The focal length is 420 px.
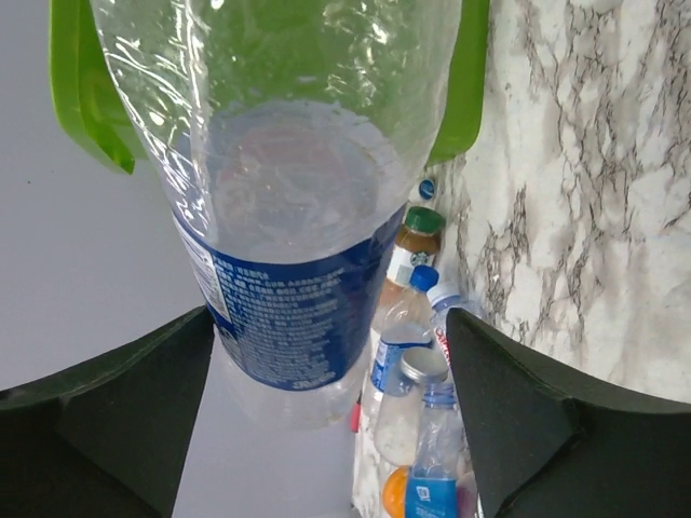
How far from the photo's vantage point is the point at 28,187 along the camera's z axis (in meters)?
0.559

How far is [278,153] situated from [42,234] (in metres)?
0.641

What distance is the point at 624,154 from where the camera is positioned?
0.292 meters

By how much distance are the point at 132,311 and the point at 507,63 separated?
58.6cm

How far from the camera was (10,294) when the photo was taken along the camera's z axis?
570 millimetres

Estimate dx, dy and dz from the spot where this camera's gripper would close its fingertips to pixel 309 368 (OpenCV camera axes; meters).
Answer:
(-0.005, 0.011, -0.027)

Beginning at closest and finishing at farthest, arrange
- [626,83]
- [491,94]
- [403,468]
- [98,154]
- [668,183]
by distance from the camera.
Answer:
[668,183]
[626,83]
[98,154]
[491,94]
[403,468]

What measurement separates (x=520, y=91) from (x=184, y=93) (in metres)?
0.392

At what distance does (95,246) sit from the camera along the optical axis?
0.595 meters

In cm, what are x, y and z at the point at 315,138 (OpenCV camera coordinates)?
(-0.6, -2.3, 7.8)

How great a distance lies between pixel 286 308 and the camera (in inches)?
3.80

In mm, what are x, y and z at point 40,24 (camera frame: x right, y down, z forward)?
(-396, -308, 539)

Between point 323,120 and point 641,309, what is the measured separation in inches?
11.30

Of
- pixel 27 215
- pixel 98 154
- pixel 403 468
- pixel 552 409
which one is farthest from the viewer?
pixel 27 215

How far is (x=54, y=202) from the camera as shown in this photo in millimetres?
571

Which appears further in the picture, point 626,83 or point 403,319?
point 403,319

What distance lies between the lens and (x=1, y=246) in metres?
0.559

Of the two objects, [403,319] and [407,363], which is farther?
[403,319]

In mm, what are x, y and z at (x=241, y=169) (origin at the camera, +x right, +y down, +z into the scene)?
(-19, -17, 76)

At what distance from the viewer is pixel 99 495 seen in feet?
0.265

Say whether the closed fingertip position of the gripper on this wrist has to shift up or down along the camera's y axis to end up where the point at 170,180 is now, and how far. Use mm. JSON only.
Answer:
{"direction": "up", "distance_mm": 35}

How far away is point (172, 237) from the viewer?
628mm

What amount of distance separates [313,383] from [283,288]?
0.051 metres

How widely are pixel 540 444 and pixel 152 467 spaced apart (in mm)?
88

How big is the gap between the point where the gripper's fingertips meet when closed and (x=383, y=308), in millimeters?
403

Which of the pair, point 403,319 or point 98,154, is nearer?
point 98,154

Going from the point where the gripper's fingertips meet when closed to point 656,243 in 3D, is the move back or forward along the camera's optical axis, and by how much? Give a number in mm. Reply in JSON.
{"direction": "forward", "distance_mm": 120}
